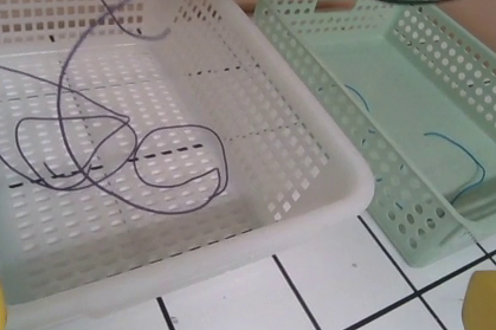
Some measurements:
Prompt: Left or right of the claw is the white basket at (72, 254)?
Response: left

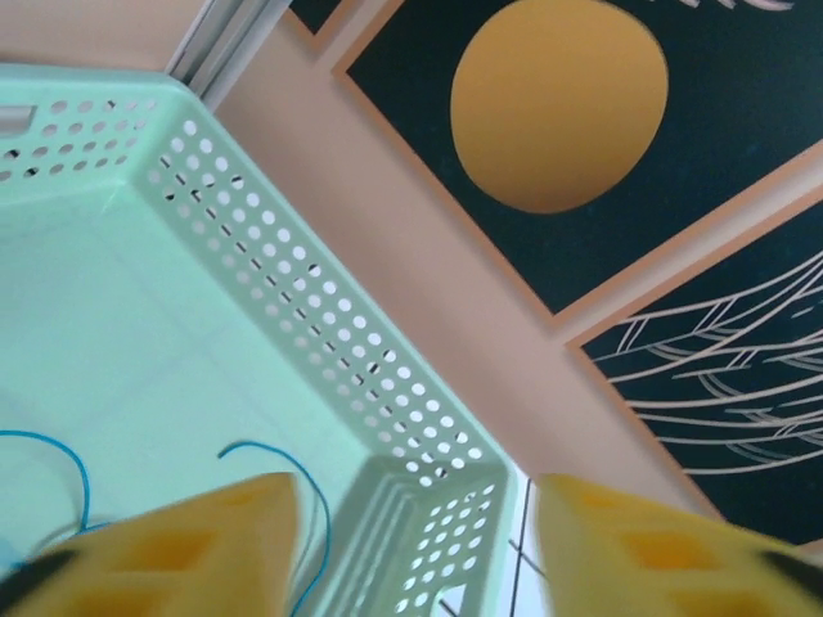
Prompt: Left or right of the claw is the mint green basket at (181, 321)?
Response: left

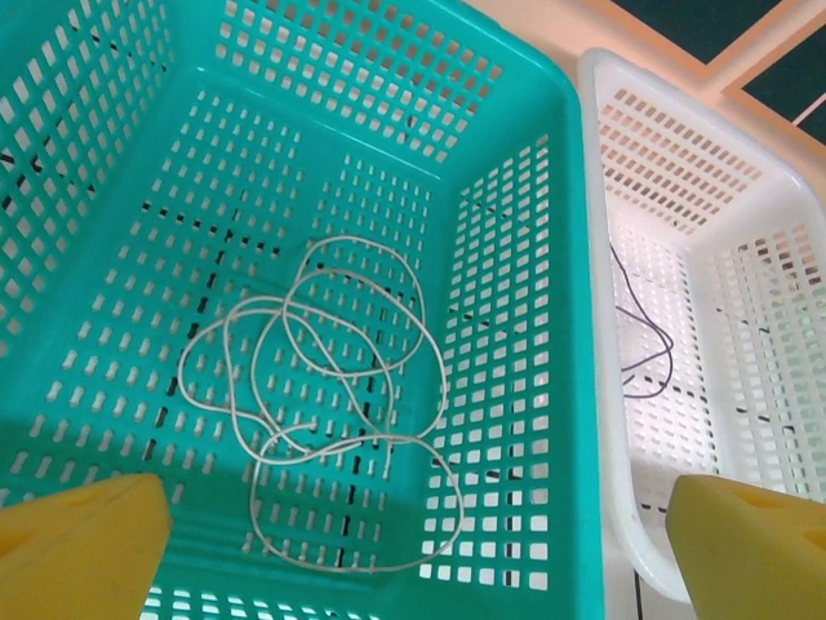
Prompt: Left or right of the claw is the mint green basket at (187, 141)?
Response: left

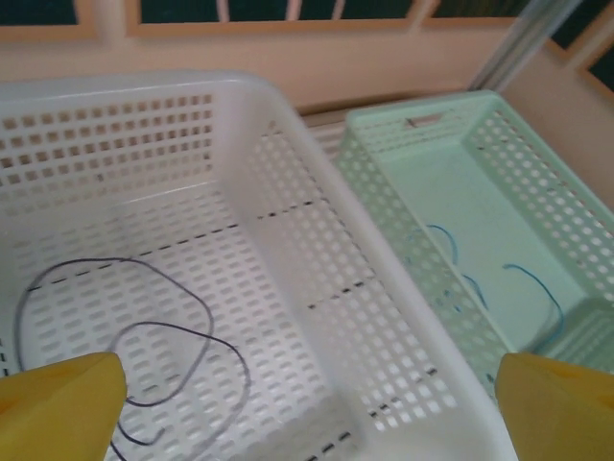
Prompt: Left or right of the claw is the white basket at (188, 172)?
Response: left

